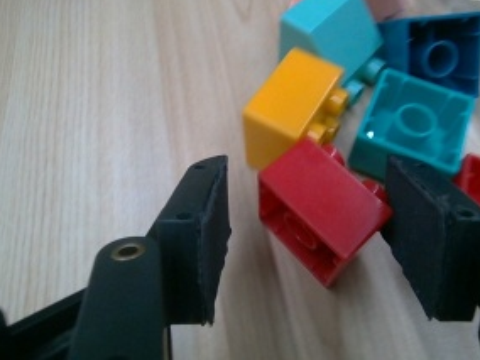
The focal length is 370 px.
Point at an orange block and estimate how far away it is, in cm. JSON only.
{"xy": [289, 107], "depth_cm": 10.9}
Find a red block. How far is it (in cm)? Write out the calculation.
Position in the image: (320, 208)
Opposite edges: (270, 165), (362, 245)
Size in the image = √((362 − 270)² + (245 − 165)²) = 122 px
Real size ≈ 2.6 cm
Distance = focal length × real size ÷ size in the image = 370 × 2.6 ÷ 122 = 7.9 cm
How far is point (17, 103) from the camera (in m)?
0.146
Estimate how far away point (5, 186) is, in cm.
12.9
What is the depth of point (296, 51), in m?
0.120
